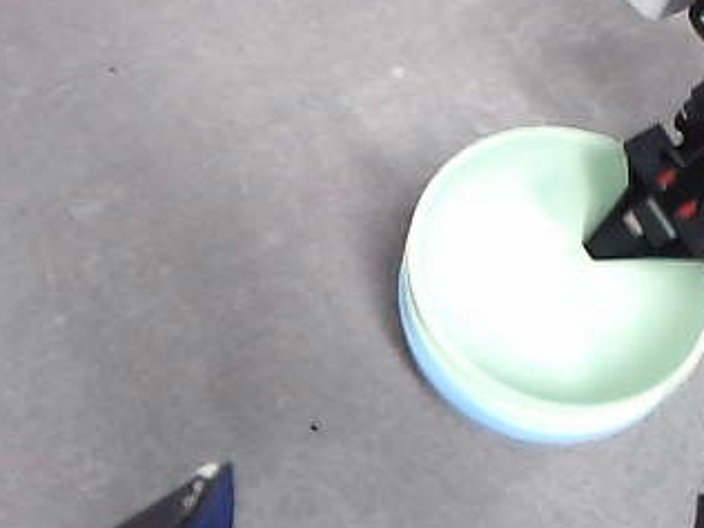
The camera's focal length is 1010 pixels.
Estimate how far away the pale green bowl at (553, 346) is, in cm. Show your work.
Real span: about 14.6 cm
Edge pixels: (445, 164), (645, 413)
Apparent span = sqrt((645 - 445)^2 + (413 - 164)^2) = 319 px
Distance = focal length * real span / apparent span = 1010 * 14.6 / 319 = 46.2 cm
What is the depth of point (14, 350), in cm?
48.9
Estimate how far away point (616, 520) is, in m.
0.478
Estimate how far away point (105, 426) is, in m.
0.475
